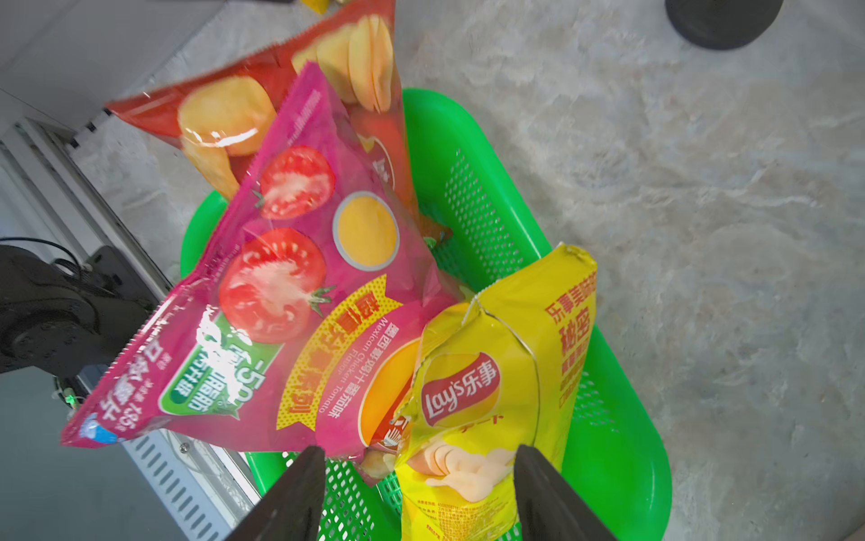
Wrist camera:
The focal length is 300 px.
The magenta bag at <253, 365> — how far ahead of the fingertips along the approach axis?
0.059 metres
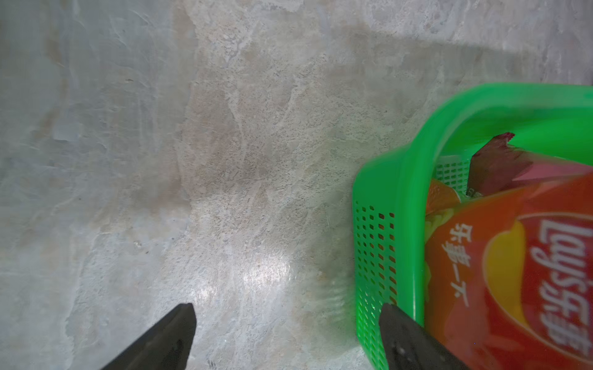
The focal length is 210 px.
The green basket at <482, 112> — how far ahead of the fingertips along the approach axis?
0.065 metres
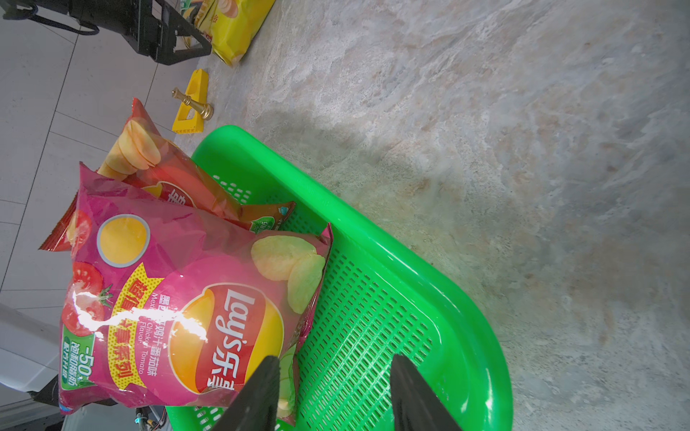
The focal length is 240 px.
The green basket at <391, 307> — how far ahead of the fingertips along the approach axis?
0.126 metres
